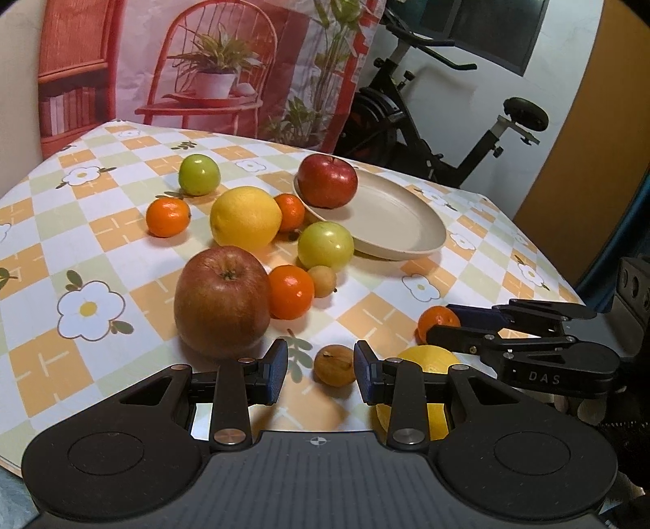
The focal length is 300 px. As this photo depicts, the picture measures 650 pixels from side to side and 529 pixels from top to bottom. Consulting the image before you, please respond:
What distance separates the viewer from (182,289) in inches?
6.08

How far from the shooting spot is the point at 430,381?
3.80 inches

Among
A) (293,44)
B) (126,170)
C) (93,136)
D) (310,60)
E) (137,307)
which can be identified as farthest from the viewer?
(310,60)

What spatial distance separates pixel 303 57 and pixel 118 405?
1181 millimetres

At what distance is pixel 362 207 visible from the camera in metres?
0.377

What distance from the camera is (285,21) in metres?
0.741

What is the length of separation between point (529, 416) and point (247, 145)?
51.2 centimetres

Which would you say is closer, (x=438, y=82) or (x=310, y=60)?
(x=310, y=60)

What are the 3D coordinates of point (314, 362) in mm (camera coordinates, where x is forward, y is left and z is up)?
(186, 3, -55)

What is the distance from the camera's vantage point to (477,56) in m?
1.067

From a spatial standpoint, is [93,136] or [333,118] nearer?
[93,136]

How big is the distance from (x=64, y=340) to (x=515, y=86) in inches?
66.93

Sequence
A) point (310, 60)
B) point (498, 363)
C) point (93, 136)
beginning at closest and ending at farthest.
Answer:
point (498, 363) < point (93, 136) < point (310, 60)

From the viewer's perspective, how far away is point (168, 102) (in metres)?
0.688

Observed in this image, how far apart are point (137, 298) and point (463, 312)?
256 mm

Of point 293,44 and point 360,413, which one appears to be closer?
point 360,413

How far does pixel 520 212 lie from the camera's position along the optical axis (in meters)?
0.802

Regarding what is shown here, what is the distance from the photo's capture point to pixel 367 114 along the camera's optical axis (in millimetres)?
1302

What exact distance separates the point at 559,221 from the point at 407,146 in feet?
2.541

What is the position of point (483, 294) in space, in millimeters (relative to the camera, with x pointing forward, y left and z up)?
(316, -190, -23)

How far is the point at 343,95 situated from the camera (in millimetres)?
1184

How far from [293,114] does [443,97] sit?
0.824 metres

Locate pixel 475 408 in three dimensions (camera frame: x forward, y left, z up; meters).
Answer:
(0.066, -0.040, -0.035)
